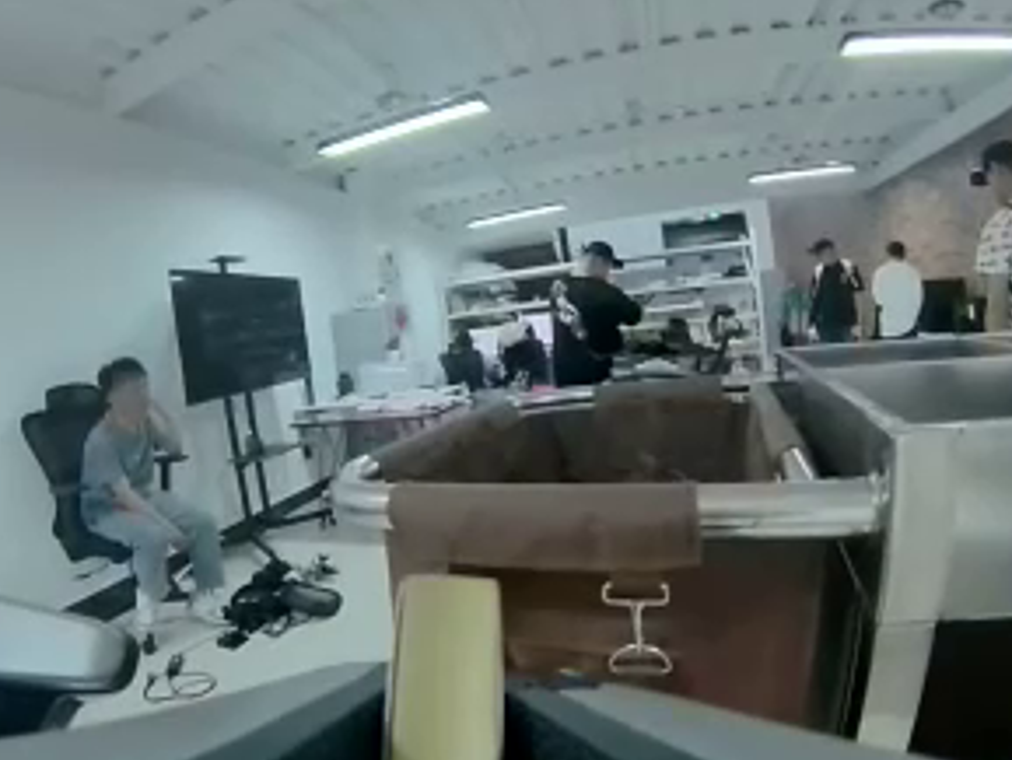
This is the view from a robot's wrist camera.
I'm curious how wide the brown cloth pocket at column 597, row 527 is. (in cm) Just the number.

4

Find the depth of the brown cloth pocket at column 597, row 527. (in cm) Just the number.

23

